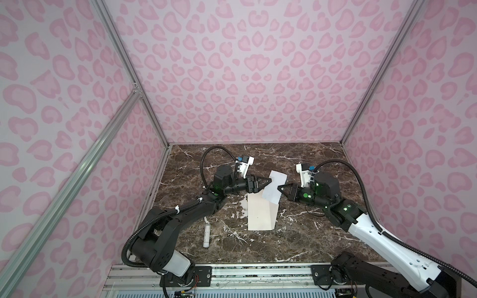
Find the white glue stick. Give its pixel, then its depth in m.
(207, 229), 0.856 m
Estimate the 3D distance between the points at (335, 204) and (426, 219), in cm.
45.1
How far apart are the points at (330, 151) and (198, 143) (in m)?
0.87
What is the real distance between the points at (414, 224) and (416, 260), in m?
0.47
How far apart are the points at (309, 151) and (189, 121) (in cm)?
77.3
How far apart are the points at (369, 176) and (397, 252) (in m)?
0.69
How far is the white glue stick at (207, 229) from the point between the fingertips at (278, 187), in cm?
38.9
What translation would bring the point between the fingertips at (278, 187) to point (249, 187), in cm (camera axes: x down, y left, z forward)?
-0.7, 11.3, -3.4
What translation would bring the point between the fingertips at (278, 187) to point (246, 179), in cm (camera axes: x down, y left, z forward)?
-3.6, 12.6, -2.4
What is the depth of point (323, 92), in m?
1.01
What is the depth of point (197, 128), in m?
1.18
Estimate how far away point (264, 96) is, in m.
1.02
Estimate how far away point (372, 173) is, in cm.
101.2
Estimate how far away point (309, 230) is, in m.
0.87
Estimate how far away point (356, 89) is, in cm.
99.0
